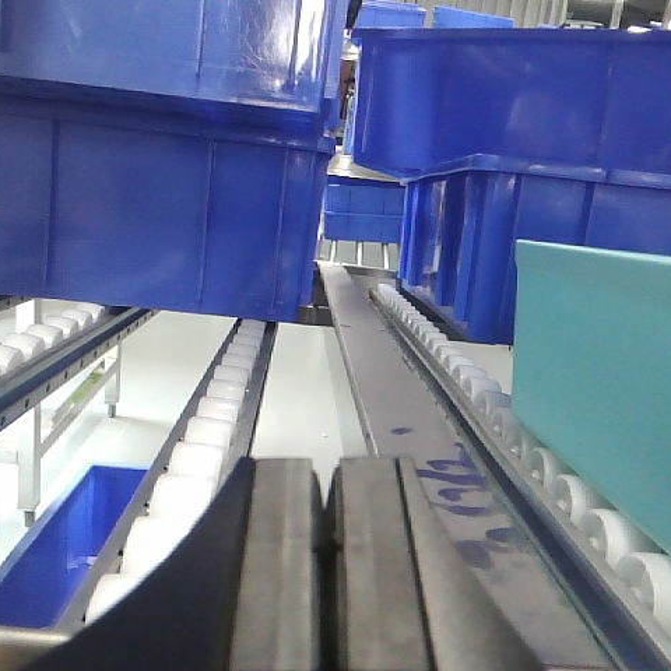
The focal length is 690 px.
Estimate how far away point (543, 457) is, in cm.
36.7
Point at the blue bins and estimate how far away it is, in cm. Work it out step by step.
Position in the image: (133, 195)
Opposite edges: (110, 304), (131, 111)
Apparent size = sqrt((131 - 110)**2 + (304 - 111)**2) = 194 px
Actual size ~ 17.3 cm
Distance = focal length * actual size / apparent size = 690 * 17.3 / 194 = 61.5 cm
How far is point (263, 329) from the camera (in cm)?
65.5
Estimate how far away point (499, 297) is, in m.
0.638
